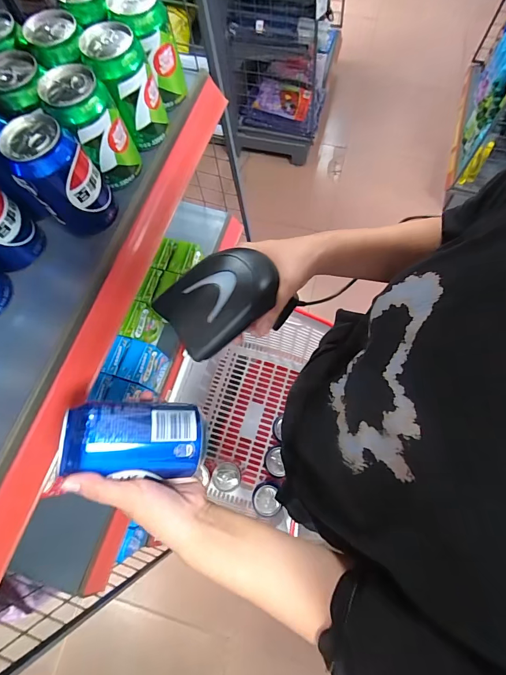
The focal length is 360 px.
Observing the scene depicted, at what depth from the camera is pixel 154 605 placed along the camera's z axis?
1.304m

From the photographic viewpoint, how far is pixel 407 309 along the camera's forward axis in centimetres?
28.8

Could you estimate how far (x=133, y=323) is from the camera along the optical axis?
2.063ft

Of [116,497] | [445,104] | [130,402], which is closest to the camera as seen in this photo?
[116,497]

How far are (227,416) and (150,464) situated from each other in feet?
1.974

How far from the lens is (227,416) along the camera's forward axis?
0.907 metres

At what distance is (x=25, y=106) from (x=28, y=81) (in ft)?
0.076

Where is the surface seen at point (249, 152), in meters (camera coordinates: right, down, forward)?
(-0.017, -0.911, 1.742)

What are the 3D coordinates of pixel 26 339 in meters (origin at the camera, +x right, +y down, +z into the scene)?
(-0.274, 0.001, 0.456)

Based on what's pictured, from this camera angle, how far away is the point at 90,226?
40.9 cm

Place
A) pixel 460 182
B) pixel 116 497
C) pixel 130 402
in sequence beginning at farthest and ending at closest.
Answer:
pixel 460 182 > pixel 130 402 > pixel 116 497

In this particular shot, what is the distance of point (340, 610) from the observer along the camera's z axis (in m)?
0.301

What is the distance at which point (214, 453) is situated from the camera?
88.0 cm

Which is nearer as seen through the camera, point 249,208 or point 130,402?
point 130,402

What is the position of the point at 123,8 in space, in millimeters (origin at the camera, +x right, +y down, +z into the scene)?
(-136, -346, 372)

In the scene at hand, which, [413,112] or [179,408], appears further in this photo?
[413,112]

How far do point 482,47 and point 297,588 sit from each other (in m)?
2.377

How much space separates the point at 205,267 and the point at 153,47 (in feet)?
0.961

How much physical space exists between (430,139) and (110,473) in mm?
2083

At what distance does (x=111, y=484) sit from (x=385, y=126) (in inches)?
82.83

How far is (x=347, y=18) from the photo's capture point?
2054 millimetres

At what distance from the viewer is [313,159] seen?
1.800 metres
